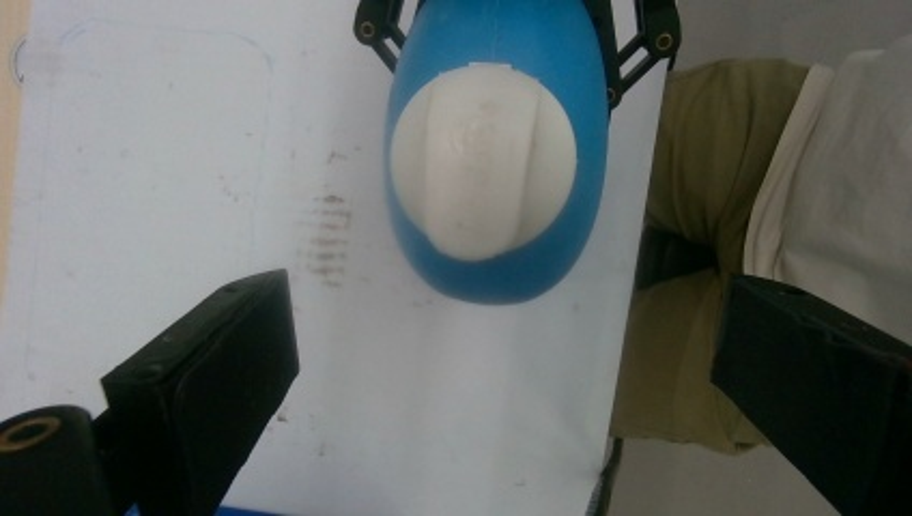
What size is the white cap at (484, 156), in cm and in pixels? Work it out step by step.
Actual size: about 3.1 cm
Edges: (411, 217), (554, 99)
Size in the image = sqrt((554 - 411)^2 + (217 - 99)^2) = 185 px
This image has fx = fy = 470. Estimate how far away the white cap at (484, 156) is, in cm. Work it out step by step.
Depth = focal length * actual size / size in the image = 470 * 3.1 / 185 = 7.9 cm
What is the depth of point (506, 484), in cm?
37.1
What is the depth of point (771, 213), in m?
0.431
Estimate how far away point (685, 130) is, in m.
0.468
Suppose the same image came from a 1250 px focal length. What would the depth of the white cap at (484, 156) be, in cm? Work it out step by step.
Depth = focal length * actual size / size in the image = 1250 * 3.1 / 185 = 20.9 cm
